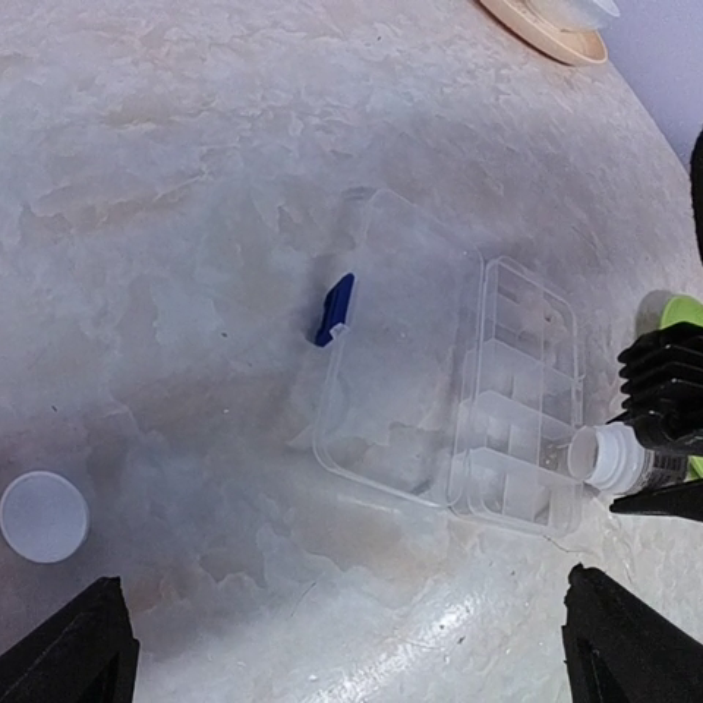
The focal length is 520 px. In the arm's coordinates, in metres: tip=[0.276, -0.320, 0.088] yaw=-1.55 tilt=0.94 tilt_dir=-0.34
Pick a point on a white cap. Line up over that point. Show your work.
White cap: pixel (41, 511)
Where the gripper would land: (246, 587)
Gap right in the image ≈ -0.069 m
Gap up in the image ≈ 0.019 m
Image right, in the arm's axes = (cos(yaw), sin(yaw)) = (cos(-1.55), sin(-1.55)) = (0.021, -1.000)
Image up, in the arm's axes = (-sin(yaw), cos(yaw)) = (1.000, 0.021)
Move = gap right · image right + gap up · image up = -0.069 · (0.021, -1.000) + 0.019 · (1.000, 0.021) = (0.018, 0.069) m
Target = tip + move = (0.276, -0.320) + (0.018, 0.069) = (0.294, -0.251) m
Distance to move = √(0.018² + 0.069²) = 0.071 m
Lined up already (within 0.02 m)? 0.071 ≥ 0.02, so no
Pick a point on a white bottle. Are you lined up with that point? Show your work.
White bottle: pixel (608, 457)
Where the gripper would land: (246, 587)
Gap right in the image ≈ 0.149 m
Gap up in the image ≈ 0.045 m
Image right, in the arm's axes = (cos(yaw), sin(yaw)) = (cos(-1.55), sin(-1.55)) = (0.021, -1.000)
Image up, in the arm's axes = (-sin(yaw), cos(yaw)) = (1.000, 0.021)
Move = gap right · image right + gap up · image up = 0.149 · (0.021, -1.000) + 0.045 · (1.000, 0.021) = (0.048, -0.148) m
Target = tip + move = (0.276, -0.320) + (0.048, -0.148) = (0.324, -0.468) m
Distance to move = √(0.048² + (-0.148)²) = 0.156 m
Lined up (within 0.02 m)? 0.156 ≥ 0.02, so no
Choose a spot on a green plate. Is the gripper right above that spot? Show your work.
Green plate: pixel (683, 308)
Where the gripper would land: (246, 587)
Gap right in the image ≈ 0.309 m
Gap up in the image ≈ 0.162 m
Image right, in the arm's axes = (cos(yaw), sin(yaw)) = (cos(-1.55), sin(-1.55)) = (0.021, -1.000)
Image up, in the arm's axes = (-sin(yaw), cos(yaw)) = (1.000, 0.021)
Move = gap right · image right + gap up · image up = 0.309 · (0.021, -1.000) + 0.162 · (1.000, 0.021) = (0.168, -0.306) m
Target = tip + move = (0.276, -0.320) + (0.168, -0.306) = (0.444, -0.626) m
Distance to move = √(0.168² + (-0.306)²) = 0.349 m
Lined up (within 0.02 m)? 0.349 ≥ 0.02, so no
